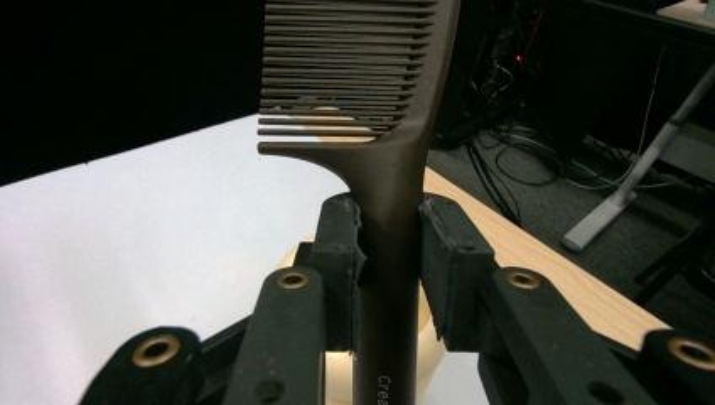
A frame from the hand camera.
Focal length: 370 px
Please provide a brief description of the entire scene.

A dark comb is held upright between the two jaws of a black gripper, above a table with a white surface and a light wooden edge. Behind the table, loose cables and a metal furniture leg are visible on a dark carpeted floor.

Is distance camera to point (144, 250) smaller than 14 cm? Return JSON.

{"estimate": false}

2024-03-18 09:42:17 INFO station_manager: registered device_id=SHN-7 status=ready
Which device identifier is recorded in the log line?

SHN-7

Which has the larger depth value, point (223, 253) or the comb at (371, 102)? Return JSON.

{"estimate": "point (223, 253)"}

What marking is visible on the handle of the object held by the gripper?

Pale printed lettering

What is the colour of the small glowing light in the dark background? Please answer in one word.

Red

